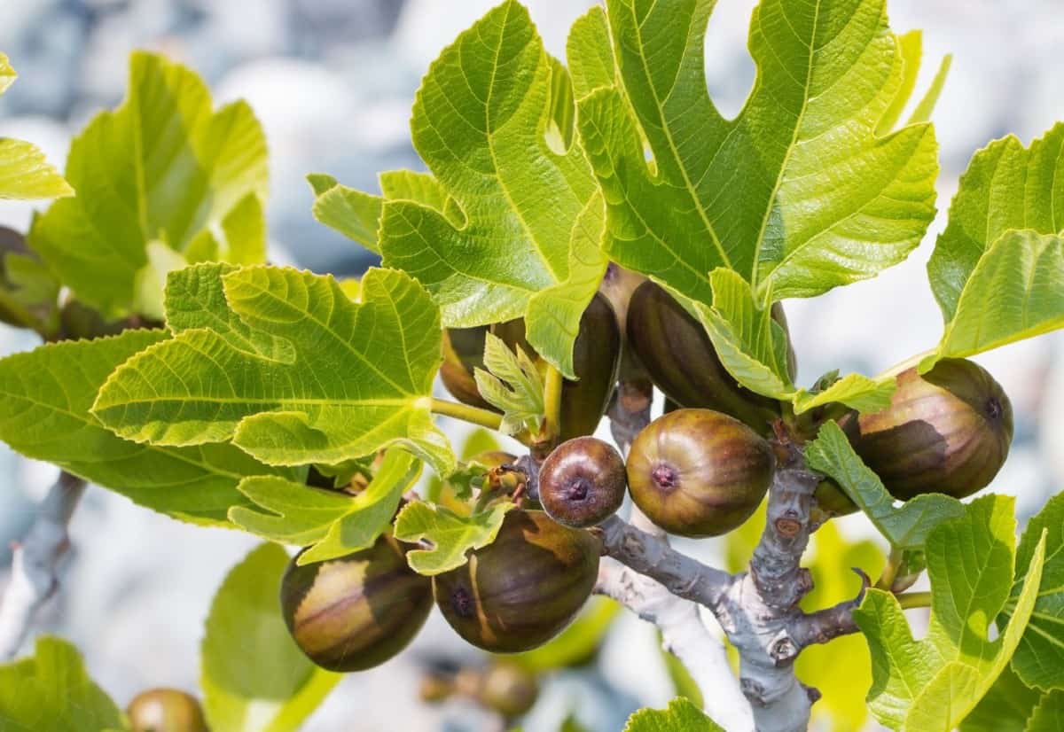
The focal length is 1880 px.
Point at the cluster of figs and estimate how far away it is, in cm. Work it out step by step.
Position in the image: (659, 478)
Opposite edges: (281, 601), (978, 367)
Span in pixels = sqrt((978 - 281)**2 + (601 - 367)**2) = 735 px
Actual span ~ 22.9 cm
Depth = focal length * actual span / span in pixels = 1880 * 22.9 / 735 = 58.6 cm
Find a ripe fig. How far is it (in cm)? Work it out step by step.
Position in the image: (937, 431)
Opposite edges: (863, 459), (1010, 403)
Span in pixels = sqrt((1010 - 863)**2 + (459 - 403)**2) = 157 px
Actual span ~ 4.8 cm
Depth = focal length * actual span / span in pixels = 1880 * 4.8 / 157 = 57.5 cm
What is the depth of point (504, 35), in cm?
54.8
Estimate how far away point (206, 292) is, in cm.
55.8
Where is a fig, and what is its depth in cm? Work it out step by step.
Position in the image: (692, 360)
Opposite edges: (629, 304), (770, 424)
Span in pixels = sqrt((770 - 629)**2 + (424 - 304)**2) = 185 px
Actual span ~ 5.9 cm
Depth = focal length * actual span / span in pixels = 1880 * 5.9 / 185 = 60.0 cm
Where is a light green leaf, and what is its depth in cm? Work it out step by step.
Position in the image: (288, 369)
Opposite edges: (113, 375), (438, 362)
Span in pixels = sqrt((438 - 113)**2 + (375 - 362)**2) = 325 px
Actual span ~ 9.7 cm
Depth = focal length * actual span / span in pixels = 1880 * 9.7 / 325 = 56.1 cm
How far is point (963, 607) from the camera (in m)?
0.564
